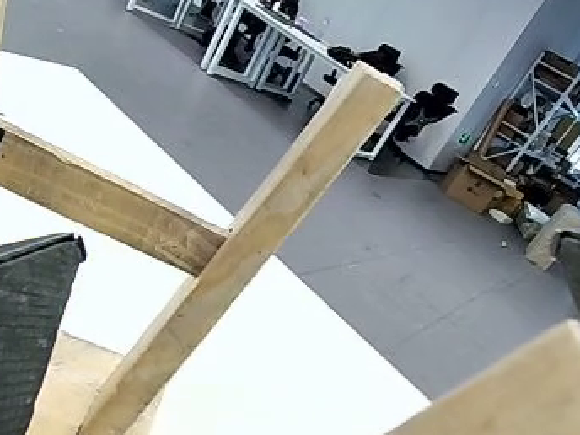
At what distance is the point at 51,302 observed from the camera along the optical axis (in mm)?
91

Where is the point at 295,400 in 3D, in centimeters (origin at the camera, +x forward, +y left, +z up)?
(38.2, -0.5, -13.6)

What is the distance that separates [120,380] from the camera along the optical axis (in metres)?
0.23

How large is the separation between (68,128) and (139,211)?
1.474 feet

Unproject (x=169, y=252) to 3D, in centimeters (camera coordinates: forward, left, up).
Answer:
(20.0, 4.6, -1.3)

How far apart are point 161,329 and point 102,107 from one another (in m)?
0.54

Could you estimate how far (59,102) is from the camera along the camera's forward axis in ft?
2.09

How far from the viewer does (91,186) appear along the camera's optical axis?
192mm

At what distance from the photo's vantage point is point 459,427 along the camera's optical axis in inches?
2.52

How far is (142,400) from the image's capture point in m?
0.23

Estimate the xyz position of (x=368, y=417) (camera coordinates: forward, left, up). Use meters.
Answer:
(0.404, -0.062, -0.159)

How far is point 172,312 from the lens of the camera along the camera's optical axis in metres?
0.21

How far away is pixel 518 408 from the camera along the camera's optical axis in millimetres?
58

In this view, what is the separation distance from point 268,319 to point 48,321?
374mm

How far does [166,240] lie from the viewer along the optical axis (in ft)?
0.65
